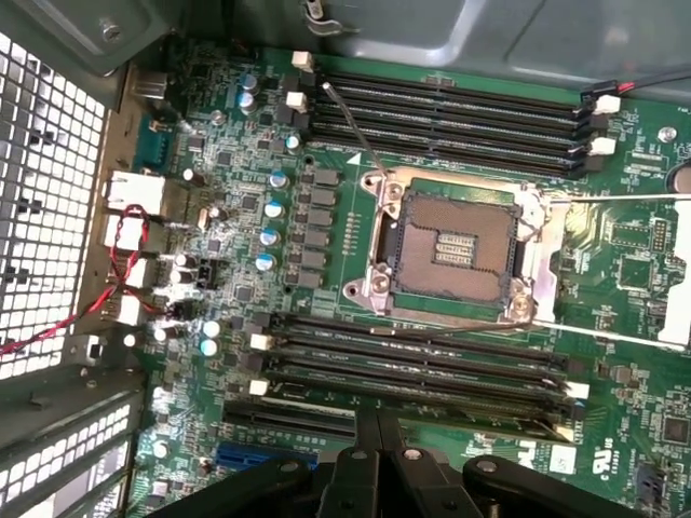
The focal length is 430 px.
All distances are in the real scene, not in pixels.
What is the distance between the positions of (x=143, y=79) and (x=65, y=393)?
5.61 inches

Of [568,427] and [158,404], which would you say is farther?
[158,404]

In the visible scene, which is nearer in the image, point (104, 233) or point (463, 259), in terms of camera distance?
point (104, 233)

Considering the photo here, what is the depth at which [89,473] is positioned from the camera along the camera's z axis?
0.582 feet

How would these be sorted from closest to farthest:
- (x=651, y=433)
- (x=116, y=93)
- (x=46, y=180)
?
(x=46, y=180) → (x=116, y=93) → (x=651, y=433)

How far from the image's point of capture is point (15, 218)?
0.14 metres

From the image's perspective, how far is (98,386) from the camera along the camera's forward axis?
0.619ft

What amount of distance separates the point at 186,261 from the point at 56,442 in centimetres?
9.0

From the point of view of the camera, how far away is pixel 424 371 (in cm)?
21.1

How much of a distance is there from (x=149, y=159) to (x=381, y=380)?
0.16 meters

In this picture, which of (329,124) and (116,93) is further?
(329,124)

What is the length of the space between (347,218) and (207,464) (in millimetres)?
142

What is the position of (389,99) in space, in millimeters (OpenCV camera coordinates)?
(23, -83, 215)

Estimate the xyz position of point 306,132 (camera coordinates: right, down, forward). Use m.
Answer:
(-0.019, -0.064, 0.205)

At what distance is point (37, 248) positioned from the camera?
0.15 metres

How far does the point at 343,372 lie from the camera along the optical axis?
0.683ft

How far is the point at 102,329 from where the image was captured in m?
0.20

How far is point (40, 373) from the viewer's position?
0.542 ft

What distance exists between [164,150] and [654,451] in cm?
28.7

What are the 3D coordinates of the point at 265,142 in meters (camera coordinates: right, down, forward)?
(-0.041, -0.062, 0.219)

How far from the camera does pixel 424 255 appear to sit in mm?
212

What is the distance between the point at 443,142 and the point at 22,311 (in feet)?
0.64

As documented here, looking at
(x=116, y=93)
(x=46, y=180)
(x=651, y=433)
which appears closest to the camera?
(x=46, y=180)
